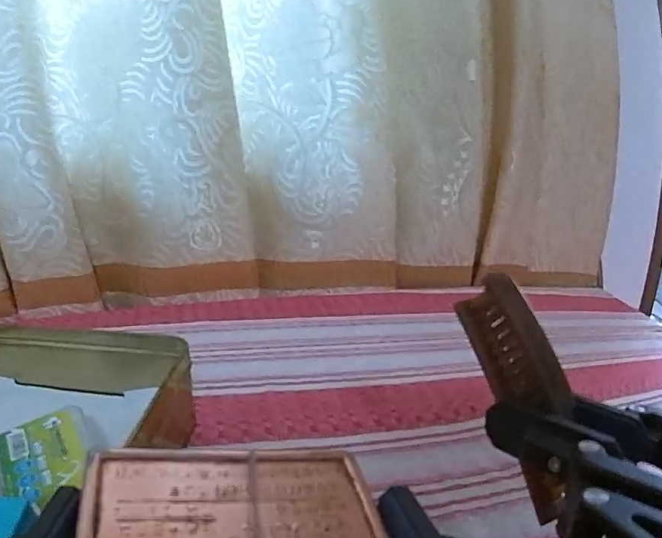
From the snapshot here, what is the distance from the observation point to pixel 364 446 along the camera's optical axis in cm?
25.0

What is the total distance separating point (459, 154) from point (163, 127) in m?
0.301

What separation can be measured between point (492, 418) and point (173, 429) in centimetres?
15.3

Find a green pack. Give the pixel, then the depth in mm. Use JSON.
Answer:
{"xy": [38, 453], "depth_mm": 166}

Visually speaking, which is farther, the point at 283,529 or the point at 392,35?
the point at 392,35

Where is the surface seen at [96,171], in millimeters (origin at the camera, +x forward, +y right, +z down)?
(390, -212, -101)

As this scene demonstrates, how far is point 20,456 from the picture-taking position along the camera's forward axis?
163mm

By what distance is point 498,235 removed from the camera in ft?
1.730

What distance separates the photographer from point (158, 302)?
42.9 cm

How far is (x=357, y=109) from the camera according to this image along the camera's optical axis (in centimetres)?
41.9

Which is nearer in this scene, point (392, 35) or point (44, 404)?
point (44, 404)

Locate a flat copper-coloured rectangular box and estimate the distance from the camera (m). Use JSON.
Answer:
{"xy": [230, 512], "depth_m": 0.093}

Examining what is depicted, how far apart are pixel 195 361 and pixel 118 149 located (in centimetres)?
21.1

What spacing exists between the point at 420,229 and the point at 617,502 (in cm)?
43.0

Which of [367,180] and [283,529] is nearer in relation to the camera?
[283,529]

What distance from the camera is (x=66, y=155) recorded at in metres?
0.383

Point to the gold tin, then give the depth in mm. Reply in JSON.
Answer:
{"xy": [94, 358], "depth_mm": 257}

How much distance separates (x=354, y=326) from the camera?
0.408 metres

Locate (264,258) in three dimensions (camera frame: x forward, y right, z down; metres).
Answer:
(0.464, -0.066, -0.011)

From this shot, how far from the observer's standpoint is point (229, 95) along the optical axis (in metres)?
0.381
